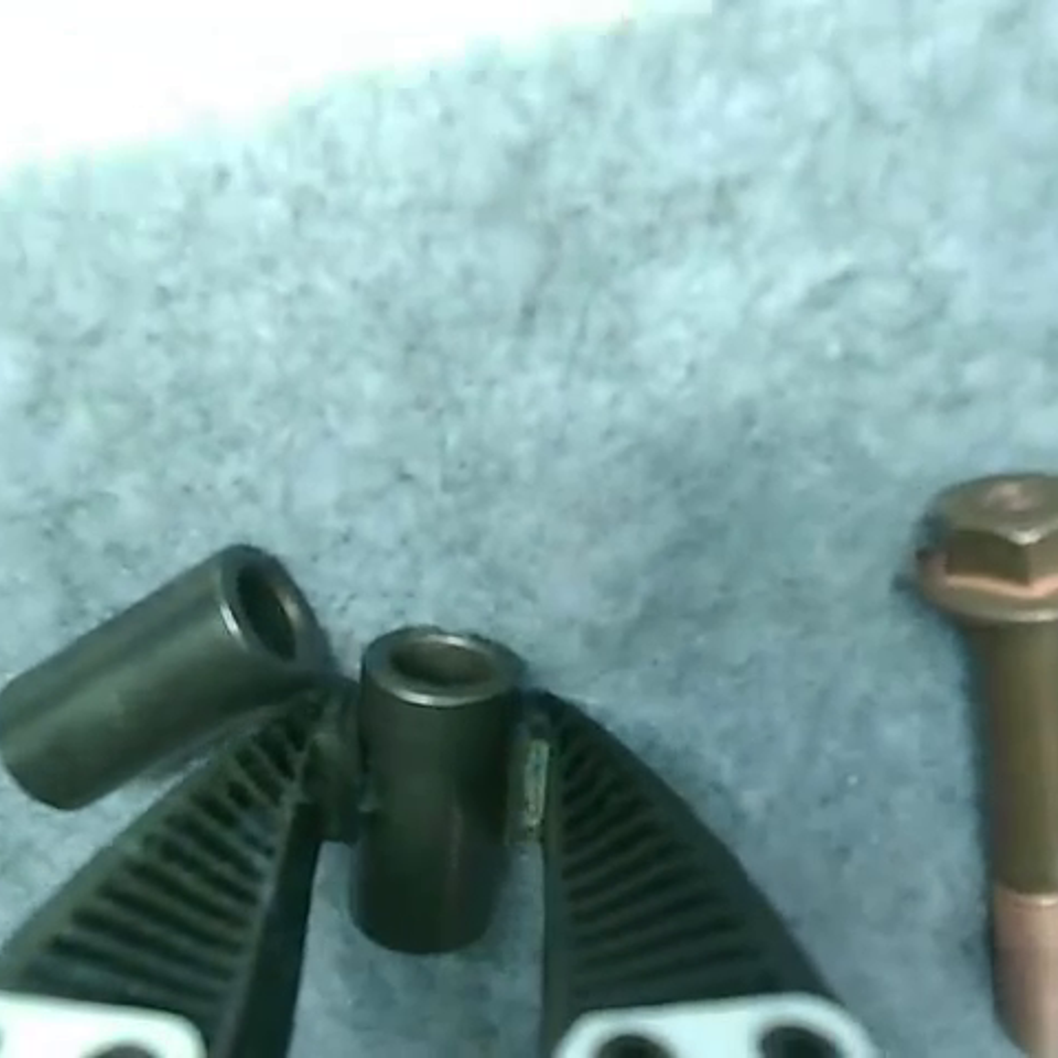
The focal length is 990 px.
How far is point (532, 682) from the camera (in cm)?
11.8
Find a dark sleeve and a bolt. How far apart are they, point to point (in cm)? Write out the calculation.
Dark sleeve: at (430, 827), depth ≈ 10.6 cm
Bolt: at (1030, 730), depth ≈ 10.4 cm
Offset in the image plane ≈ 6.4 cm
Depth offset = 10.6 − 10.4 = 0.2 cm
Straight-line distance = √(offset in the image plane² + depth offset²) = √(6.4² + 0.2²) = 6.4 cm
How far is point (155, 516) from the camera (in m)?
0.116
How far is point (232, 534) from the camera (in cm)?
11.6
